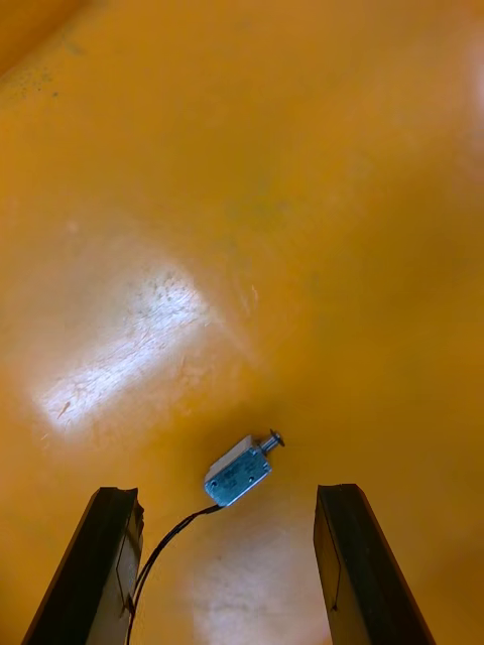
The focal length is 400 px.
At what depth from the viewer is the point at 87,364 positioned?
5.24 inches

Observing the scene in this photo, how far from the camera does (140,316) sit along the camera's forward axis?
0.130m

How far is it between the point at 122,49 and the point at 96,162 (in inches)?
1.42

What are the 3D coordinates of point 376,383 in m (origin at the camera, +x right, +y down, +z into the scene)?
(0.046, 0.022, 0.125)

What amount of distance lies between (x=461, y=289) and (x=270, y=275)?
0.059m

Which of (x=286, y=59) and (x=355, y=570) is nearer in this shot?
(x=355, y=570)

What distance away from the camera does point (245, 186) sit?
0.124 metres

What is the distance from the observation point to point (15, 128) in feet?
0.422

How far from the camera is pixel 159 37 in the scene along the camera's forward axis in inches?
4.83

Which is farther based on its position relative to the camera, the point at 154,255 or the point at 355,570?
the point at 154,255

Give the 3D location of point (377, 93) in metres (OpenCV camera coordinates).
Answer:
(0.044, -0.066, 0.118)

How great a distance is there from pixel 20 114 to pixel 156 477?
0.129 m

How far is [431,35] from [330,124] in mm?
38

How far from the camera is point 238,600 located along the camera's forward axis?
5.34 inches

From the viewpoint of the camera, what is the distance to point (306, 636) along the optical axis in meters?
0.134

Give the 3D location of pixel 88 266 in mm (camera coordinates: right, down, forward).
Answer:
(-47, -15, 130)

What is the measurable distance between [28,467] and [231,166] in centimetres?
12.3

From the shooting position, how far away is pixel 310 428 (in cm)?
12.8

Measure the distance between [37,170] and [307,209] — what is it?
0.088 meters

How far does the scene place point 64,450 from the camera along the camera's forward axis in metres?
0.136
